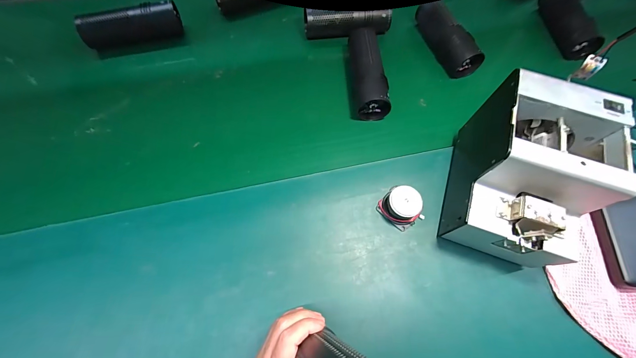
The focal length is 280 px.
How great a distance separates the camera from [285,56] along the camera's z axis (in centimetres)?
53.5

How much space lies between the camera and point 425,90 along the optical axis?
1.668ft

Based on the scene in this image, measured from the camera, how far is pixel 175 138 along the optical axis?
0.470m

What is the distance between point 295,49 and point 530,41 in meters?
0.517

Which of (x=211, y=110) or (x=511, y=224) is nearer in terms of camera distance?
(x=511, y=224)

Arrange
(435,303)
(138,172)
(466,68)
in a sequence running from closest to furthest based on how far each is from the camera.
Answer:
1. (435,303)
2. (138,172)
3. (466,68)

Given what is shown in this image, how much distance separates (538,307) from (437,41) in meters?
0.456

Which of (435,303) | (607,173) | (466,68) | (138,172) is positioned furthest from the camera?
(466,68)

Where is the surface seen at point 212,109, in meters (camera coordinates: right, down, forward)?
(-0.185, -0.121, 0.484)

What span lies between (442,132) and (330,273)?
289 mm

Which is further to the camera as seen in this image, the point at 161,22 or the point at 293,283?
the point at 161,22

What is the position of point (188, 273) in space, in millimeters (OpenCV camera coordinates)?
(-168, 122, 359)

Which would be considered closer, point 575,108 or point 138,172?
point 575,108

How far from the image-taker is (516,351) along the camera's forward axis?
334 mm

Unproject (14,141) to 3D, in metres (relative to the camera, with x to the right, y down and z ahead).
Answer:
(-0.843, -0.103, 0.772)

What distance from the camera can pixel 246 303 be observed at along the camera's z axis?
343 mm

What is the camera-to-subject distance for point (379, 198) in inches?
15.90

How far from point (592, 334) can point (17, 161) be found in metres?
1.285

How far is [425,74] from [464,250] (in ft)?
1.085

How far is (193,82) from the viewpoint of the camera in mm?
500

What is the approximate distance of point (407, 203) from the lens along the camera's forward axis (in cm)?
36.9

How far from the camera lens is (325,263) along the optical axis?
14.35 inches

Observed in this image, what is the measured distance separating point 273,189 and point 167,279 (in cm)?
17.6
